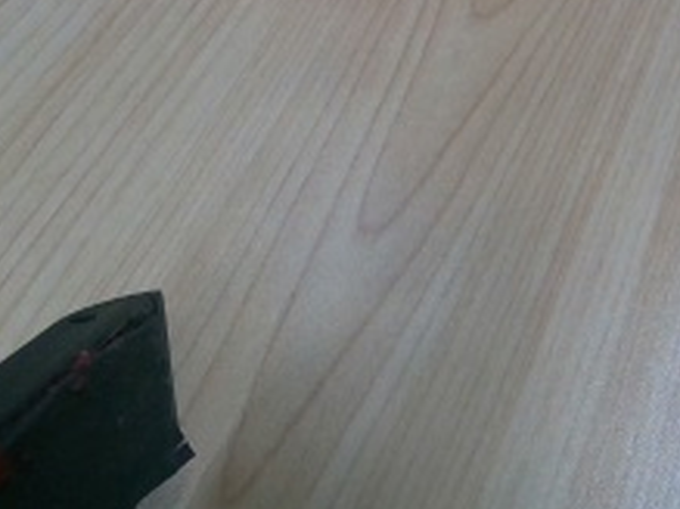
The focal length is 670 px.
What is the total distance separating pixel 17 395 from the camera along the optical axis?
0.067 meters

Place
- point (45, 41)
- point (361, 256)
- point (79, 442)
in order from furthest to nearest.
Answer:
point (45, 41) > point (361, 256) > point (79, 442)

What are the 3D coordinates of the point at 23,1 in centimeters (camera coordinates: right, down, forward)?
(-7.4, -5.9, 17.2)

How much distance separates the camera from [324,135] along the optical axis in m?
0.135

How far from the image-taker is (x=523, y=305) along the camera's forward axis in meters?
0.108

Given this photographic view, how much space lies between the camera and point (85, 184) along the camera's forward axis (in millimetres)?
138

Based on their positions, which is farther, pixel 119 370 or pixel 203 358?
pixel 203 358

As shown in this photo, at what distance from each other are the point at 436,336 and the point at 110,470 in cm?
5.3

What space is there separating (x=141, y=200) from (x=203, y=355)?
3.7cm

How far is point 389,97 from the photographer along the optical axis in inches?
5.40

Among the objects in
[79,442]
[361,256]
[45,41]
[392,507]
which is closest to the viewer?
[79,442]

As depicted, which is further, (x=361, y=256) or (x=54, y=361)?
(x=361, y=256)

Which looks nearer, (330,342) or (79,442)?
(79,442)

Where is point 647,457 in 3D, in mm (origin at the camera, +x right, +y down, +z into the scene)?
(45, 30, 92)

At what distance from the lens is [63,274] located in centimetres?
12.7

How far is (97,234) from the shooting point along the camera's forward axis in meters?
0.131

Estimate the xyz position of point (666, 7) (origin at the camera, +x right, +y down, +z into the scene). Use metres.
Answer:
(0.069, -0.052, 0.138)

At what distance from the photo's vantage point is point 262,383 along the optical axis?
10.9 cm

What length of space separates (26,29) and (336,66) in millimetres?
75

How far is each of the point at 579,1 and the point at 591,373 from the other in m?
0.086

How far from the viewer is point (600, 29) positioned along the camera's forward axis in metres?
0.138
